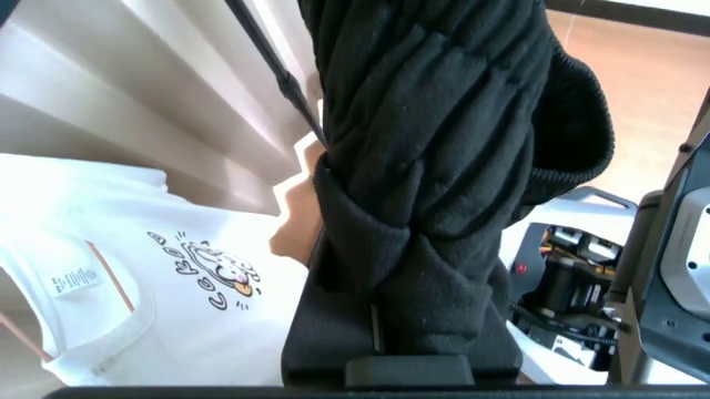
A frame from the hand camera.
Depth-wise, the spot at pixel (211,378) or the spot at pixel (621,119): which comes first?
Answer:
The spot at pixel (211,378).
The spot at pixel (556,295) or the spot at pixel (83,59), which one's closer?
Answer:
The spot at pixel (83,59).
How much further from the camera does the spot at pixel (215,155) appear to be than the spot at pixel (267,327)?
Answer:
~36.1 centimeters.
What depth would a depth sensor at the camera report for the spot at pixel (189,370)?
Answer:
~37.6 centimeters.
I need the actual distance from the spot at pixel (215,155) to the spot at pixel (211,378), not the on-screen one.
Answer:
~67.3 centimeters.
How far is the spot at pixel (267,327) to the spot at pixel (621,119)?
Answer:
~131.5 centimeters.
